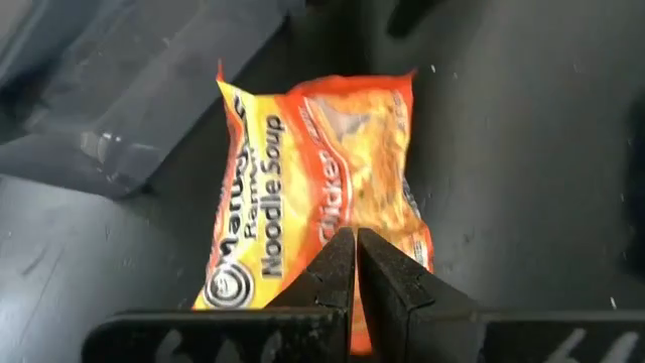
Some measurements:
How far from point (x=346, y=45) is point (x=131, y=288), in cm? No need to be exact. Answer in JSON. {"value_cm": 19}
How far is point (x=194, y=235) from me, looking through this camera, in cm? No need to be exact. Answer in JSON. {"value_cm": 18}
how much further back is point (x=127, y=33) compared to point (x=72, y=191)
In cm, please. No need to be exact. Answer in JSON. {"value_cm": 3}
Now determine: point (x=346, y=45) or point (x=131, y=288), which is farther from the camera? Answer in JSON. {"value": "point (x=346, y=45)"}
How far would I have to move to get from point (x=72, y=191) to point (x=127, y=33) in a straight line, in cm? No need to be exact. Answer in JSON. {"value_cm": 12}
Give the depth of point (x=211, y=144) relative to the camera. In cm, please. No need to be exact. Answer in JSON. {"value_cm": 20}
What's the depth to point (x=237, y=254), in cm? No need to be exact. Answer in JSON. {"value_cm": 13}
How far is point (x=194, y=235) from point (x=211, y=144), in cm? No need to be exact. Answer in JSON. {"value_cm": 6}
